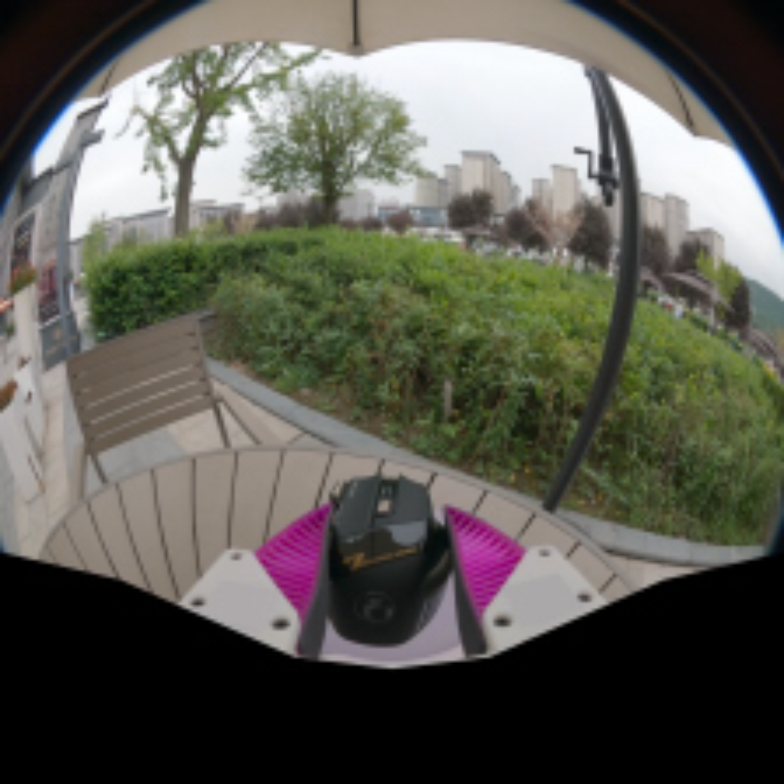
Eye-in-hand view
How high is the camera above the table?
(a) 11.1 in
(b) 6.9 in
a
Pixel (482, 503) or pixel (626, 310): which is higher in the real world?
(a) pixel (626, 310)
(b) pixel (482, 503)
a
